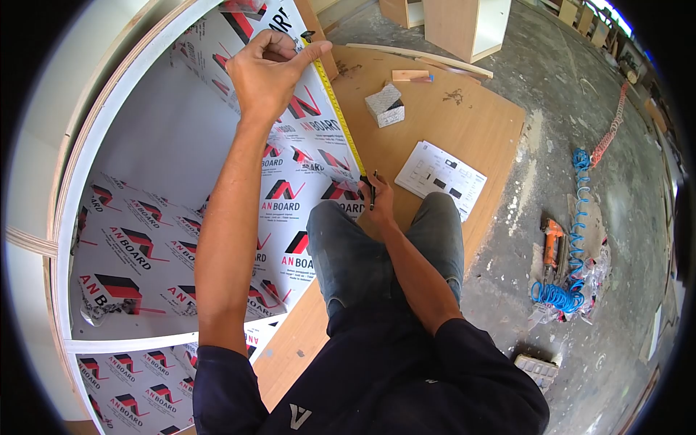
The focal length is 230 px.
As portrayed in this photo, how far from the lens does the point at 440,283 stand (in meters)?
0.385

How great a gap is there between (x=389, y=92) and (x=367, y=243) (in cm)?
63.7

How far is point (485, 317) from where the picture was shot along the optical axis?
0.686 meters

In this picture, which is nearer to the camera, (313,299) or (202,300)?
(202,300)

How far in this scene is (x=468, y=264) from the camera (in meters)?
0.704

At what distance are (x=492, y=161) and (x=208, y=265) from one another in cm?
95.6

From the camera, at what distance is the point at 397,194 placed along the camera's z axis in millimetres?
812

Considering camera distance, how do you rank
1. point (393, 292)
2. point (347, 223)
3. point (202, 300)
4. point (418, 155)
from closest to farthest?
point (202, 300) < point (393, 292) < point (347, 223) < point (418, 155)

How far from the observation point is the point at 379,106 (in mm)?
787

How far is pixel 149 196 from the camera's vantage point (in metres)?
0.601

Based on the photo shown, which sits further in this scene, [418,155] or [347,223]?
[418,155]

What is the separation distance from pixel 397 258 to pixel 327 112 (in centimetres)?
32.1

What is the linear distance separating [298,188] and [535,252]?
3.271 feet

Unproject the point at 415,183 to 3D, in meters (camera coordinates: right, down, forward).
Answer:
(0.240, -0.171, 0.789)

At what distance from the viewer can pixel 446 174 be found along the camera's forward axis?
2.531ft

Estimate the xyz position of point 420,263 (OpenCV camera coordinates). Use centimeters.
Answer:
(14.2, 6.7, 43.0)

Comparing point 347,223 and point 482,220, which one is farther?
point 482,220

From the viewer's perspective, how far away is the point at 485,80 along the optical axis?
864mm

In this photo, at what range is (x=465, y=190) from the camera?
0.746 meters

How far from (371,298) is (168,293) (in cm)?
46.6

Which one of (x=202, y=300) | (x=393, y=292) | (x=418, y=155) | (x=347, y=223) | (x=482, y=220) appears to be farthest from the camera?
(x=418, y=155)

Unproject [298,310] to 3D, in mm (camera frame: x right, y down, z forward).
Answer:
(-195, 308, 812)

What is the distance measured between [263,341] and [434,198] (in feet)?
2.555
